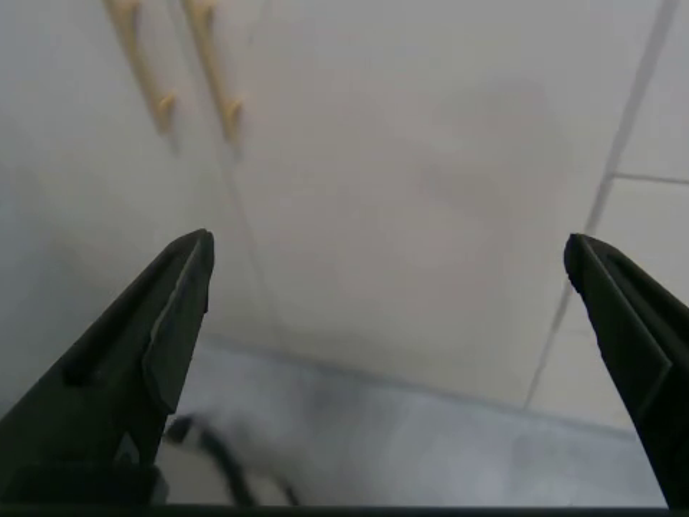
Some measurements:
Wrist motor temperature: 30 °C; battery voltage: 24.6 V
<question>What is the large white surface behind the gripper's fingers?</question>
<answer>It is the front of a cabinet.</answer>
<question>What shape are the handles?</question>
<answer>Long, straight bars</answer>
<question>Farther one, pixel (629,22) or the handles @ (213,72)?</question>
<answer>the handles @ (213,72)</answer>
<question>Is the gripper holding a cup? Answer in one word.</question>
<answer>No</answer>
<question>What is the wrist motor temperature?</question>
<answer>The wrist motor temperature is 30 °C.</answer>
